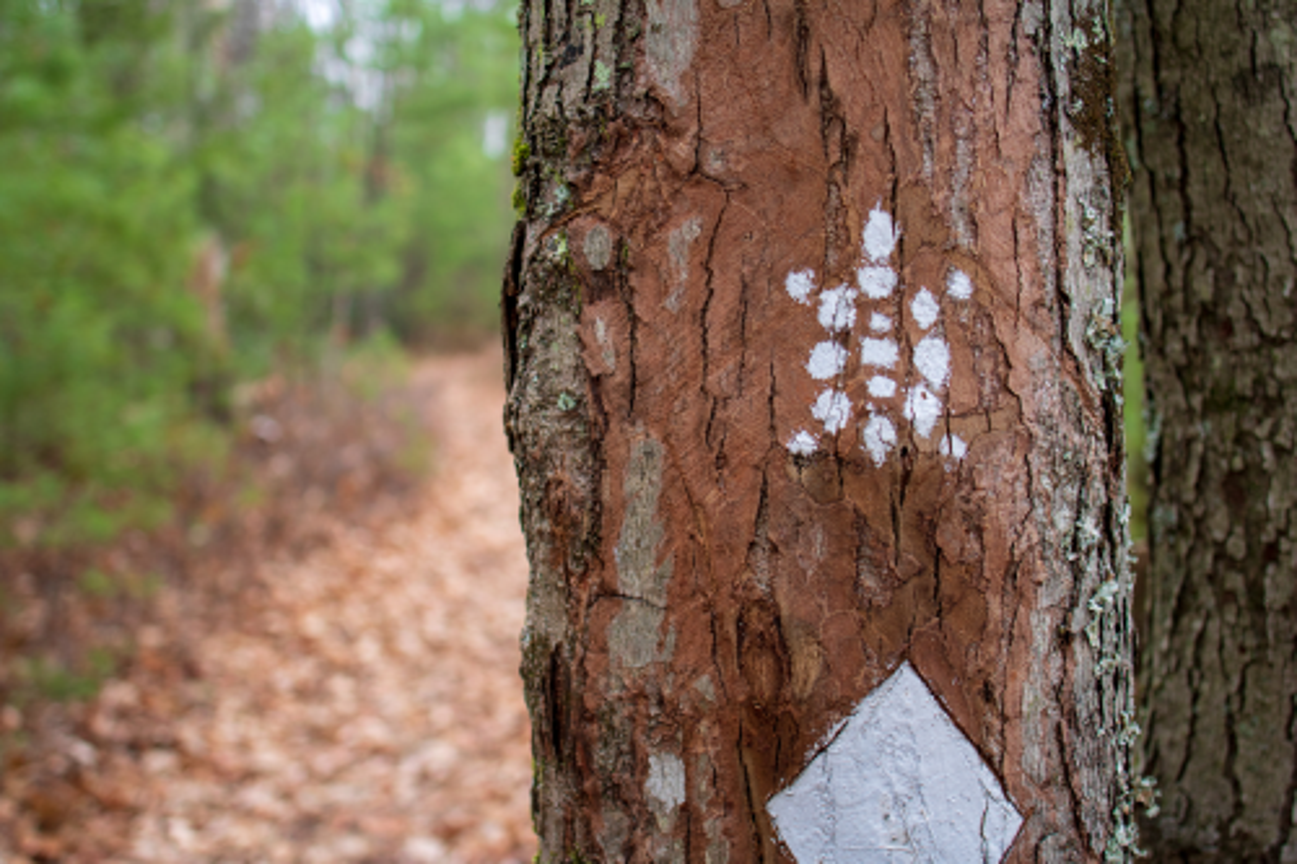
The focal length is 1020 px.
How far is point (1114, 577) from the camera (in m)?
0.507
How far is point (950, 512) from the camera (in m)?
0.468
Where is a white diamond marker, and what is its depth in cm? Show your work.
Location: (896, 790)
Endpoints: (766, 805), (999, 787)
Apparent span = √((999 - 766)² + (805 - 787)²) = 234 px
Actual span ≈ 10.8 cm
Depth = focal length · actual span / apparent span = 1020 · 10.8 / 234 = 47.1 cm
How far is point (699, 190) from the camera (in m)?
0.471
